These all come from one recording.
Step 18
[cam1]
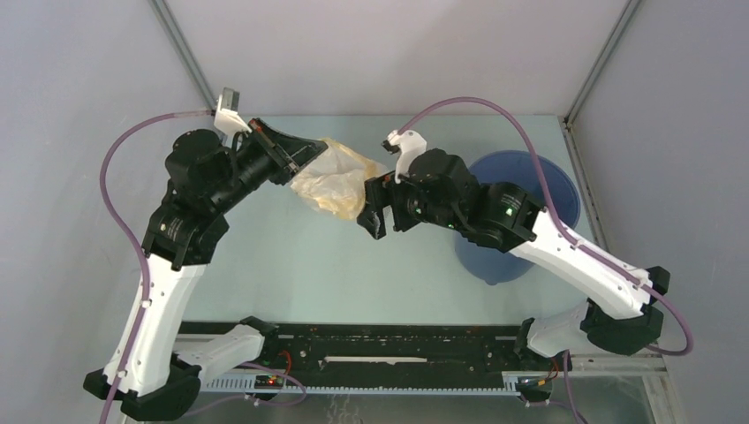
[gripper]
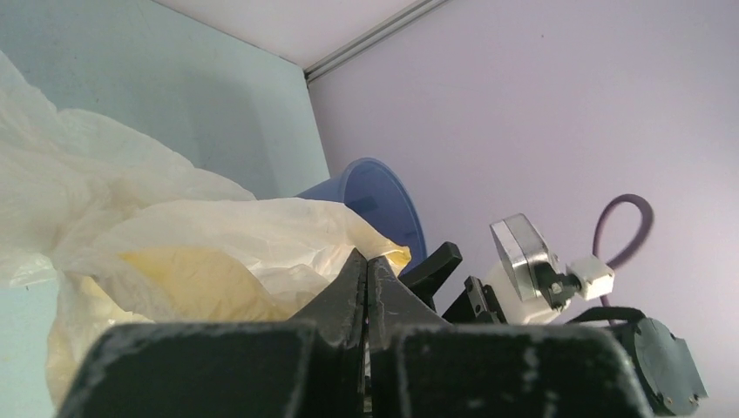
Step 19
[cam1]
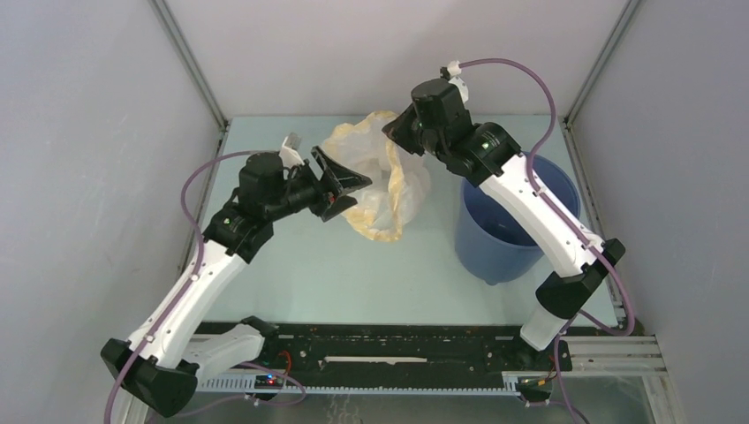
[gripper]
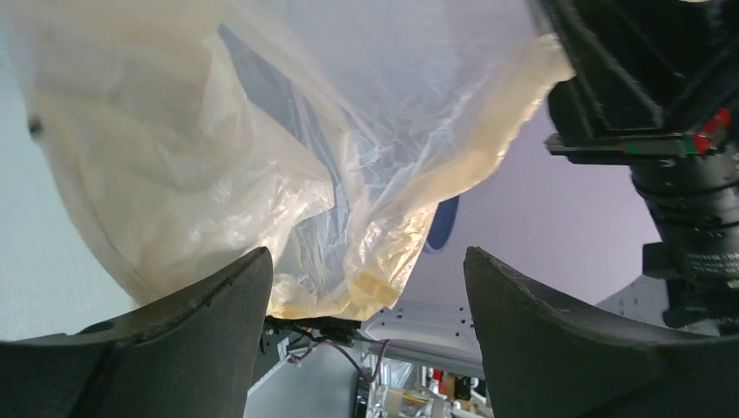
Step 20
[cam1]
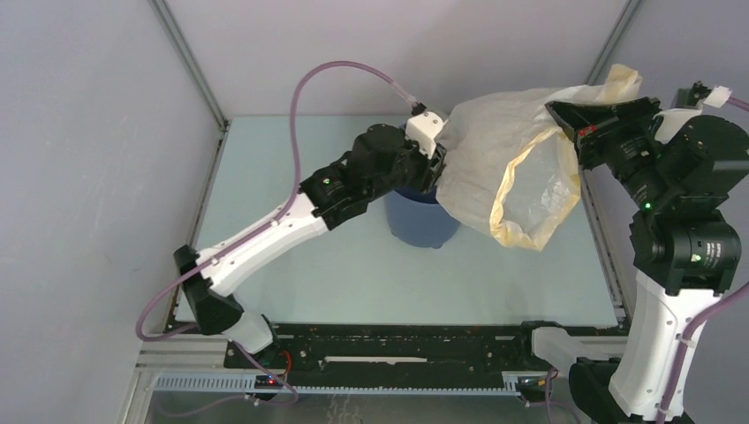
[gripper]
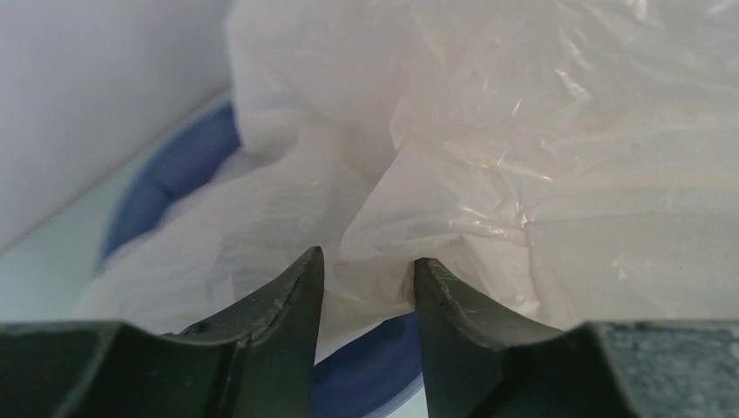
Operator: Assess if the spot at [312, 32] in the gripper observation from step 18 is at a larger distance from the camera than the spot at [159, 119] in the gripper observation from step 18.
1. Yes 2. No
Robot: 1. Yes
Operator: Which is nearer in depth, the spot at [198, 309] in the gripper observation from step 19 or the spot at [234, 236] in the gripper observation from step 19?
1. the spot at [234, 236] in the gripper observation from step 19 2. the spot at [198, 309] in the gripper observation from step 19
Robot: 2. the spot at [198, 309] in the gripper observation from step 19
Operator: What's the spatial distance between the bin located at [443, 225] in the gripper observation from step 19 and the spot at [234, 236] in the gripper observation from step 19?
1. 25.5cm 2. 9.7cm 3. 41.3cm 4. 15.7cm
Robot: 3. 41.3cm
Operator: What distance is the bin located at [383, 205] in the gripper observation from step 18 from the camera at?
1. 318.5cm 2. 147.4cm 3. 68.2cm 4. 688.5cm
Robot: 3. 68.2cm
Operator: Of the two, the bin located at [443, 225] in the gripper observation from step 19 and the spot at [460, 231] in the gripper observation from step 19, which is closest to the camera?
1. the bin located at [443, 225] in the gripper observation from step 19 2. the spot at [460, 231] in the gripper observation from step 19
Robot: 1. the bin located at [443, 225] in the gripper observation from step 19
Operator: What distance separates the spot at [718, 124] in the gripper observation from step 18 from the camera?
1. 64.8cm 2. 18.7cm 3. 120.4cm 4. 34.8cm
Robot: 1. 64.8cm
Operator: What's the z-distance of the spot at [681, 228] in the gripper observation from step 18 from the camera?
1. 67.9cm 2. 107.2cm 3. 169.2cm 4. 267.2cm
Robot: 1. 67.9cm
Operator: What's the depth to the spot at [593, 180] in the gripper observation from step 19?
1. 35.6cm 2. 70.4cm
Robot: 2. 70.4cm
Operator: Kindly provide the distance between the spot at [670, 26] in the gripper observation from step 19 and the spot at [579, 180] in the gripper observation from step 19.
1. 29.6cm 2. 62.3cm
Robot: 2. 62.3cm
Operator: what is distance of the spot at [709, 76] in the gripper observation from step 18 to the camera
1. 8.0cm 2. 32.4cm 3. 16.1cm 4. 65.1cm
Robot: 4. 65.1cm
